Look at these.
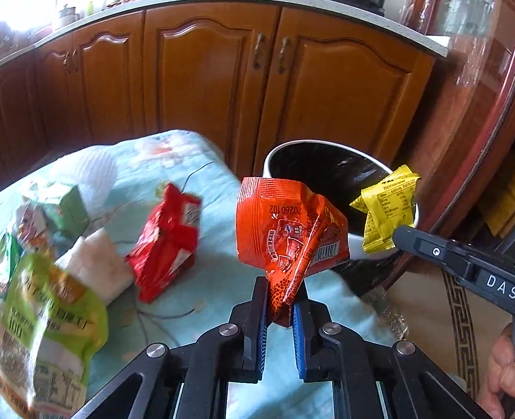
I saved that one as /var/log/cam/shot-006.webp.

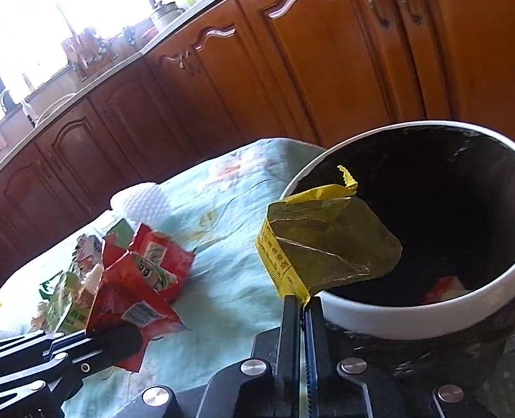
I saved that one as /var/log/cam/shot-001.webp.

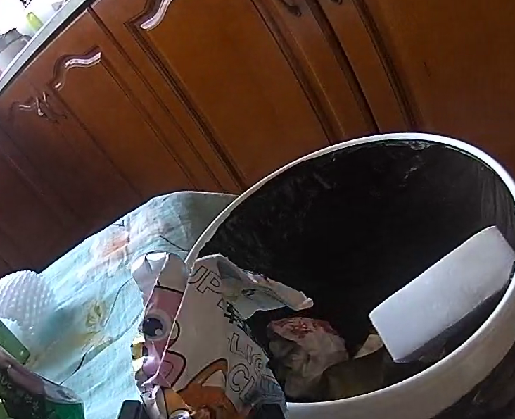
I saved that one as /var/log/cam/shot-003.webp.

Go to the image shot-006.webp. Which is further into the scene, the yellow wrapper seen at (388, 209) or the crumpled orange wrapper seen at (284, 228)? The yellow wrapper is deeper.
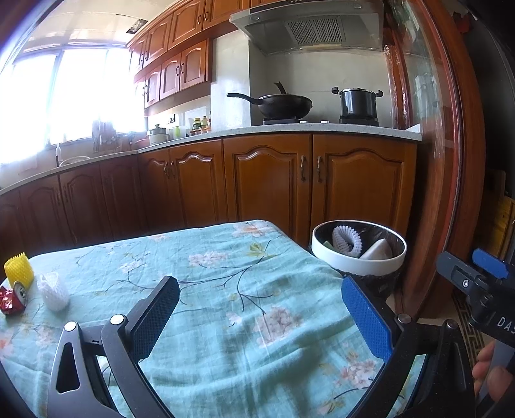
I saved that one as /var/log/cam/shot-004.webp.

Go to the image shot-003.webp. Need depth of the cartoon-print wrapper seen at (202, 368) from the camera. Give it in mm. Somewhere near 106 millimetres.
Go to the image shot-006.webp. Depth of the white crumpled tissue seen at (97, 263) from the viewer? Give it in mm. The depth is 144 millimetres.
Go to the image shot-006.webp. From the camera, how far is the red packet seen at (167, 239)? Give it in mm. 149 millimetres, roughly.
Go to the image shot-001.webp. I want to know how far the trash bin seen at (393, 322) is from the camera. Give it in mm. It's about 142 millimetres away.
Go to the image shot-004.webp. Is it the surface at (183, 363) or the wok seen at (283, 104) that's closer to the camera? The surface at (183, 363) is closer.
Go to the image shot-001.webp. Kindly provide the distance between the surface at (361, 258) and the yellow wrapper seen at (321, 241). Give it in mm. approx 19 millimetres
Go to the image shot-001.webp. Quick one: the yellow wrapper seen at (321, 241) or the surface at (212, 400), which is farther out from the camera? The yellow wrapper seen at (321, 241) is farther.
